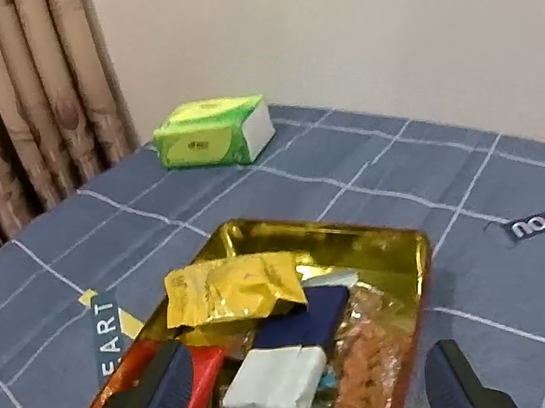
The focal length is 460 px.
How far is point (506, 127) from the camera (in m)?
0.519
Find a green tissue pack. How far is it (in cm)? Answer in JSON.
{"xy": [213, 135], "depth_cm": 54.6}
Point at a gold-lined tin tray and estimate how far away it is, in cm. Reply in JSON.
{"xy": [405, 275], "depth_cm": 35.6}
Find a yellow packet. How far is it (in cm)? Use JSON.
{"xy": [235, 293], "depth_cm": 28.9}
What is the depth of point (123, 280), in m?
0.413
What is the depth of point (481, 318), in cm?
31.3
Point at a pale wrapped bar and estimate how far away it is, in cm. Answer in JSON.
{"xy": [277, 385], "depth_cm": 24.7}
